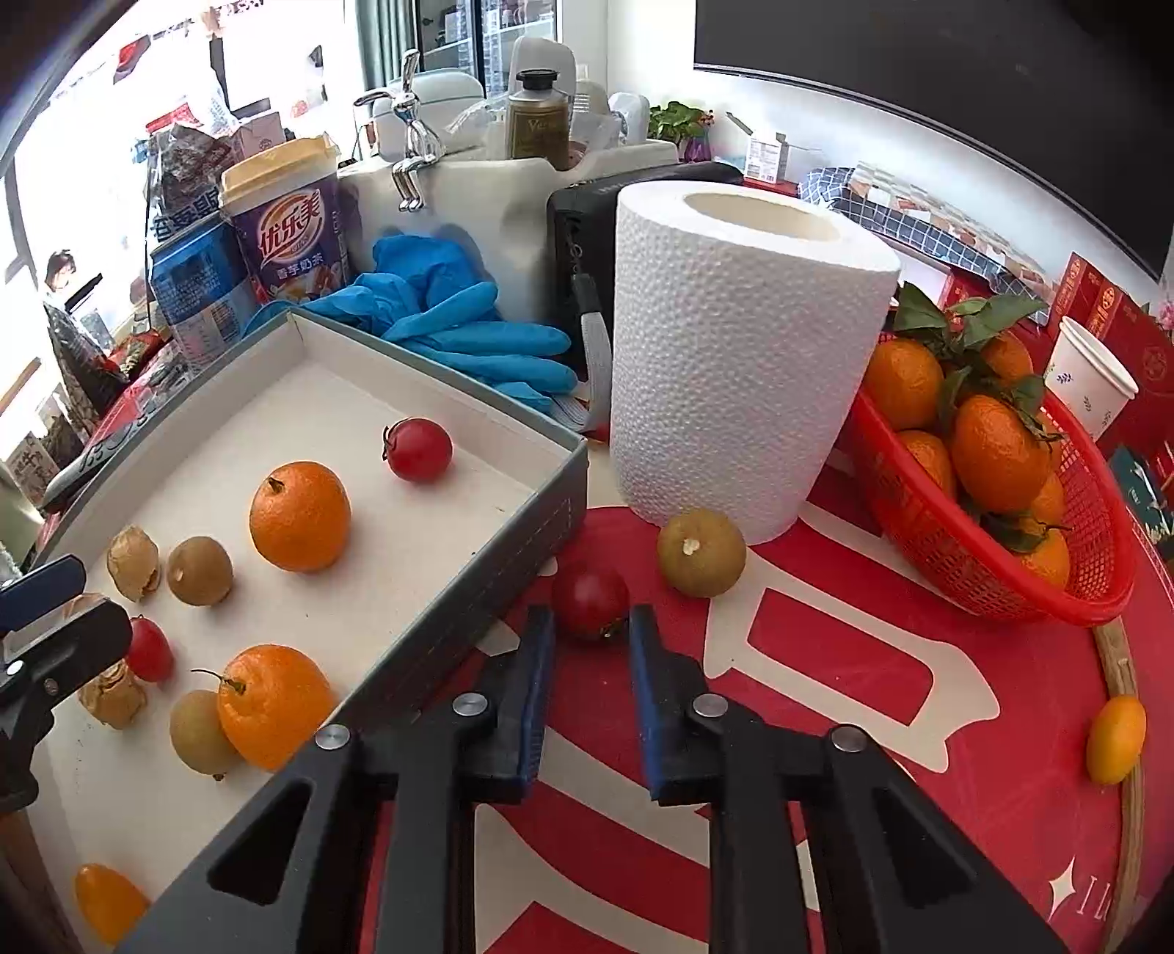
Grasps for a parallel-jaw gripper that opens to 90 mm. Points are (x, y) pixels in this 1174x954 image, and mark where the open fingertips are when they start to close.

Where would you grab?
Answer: [[255, 591], [376, 482]]

